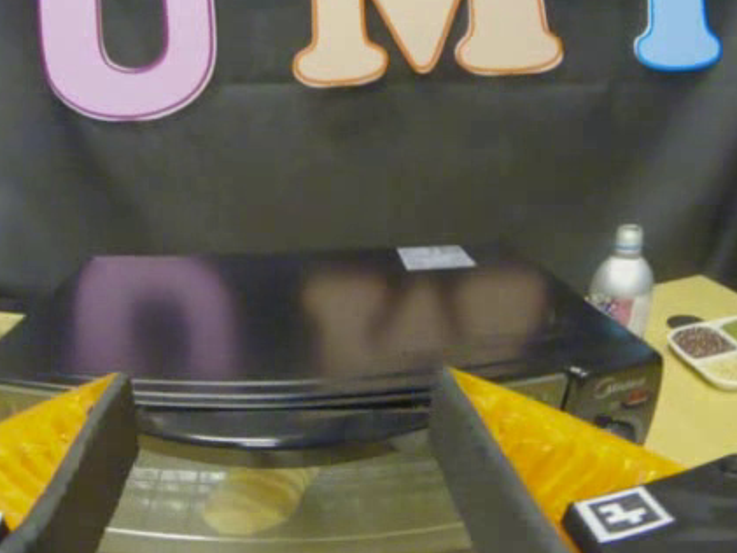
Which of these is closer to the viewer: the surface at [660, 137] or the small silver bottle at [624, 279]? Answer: the small silver bottle at [624, 279]
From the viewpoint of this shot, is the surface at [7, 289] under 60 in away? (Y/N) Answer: Y
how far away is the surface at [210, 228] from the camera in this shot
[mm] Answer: ~755 mm
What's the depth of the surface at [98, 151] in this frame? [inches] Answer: ~27.9 in
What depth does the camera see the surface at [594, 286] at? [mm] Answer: ~535 mm
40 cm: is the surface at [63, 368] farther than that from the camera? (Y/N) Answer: N
